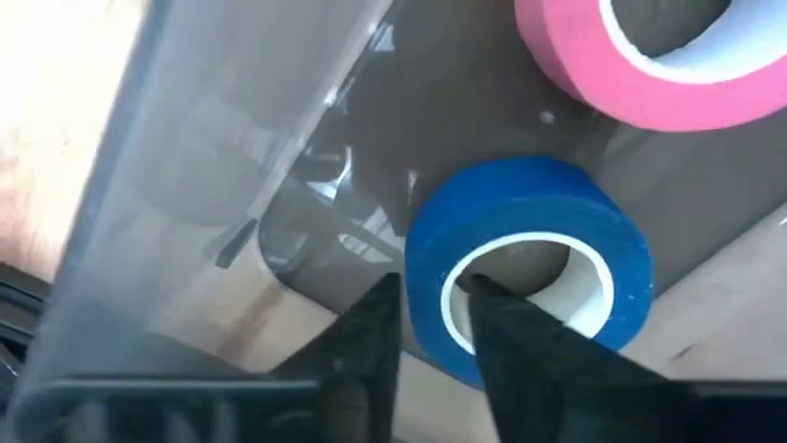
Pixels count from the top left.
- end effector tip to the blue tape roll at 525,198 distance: 3.7cm
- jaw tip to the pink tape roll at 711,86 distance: 7.6cm
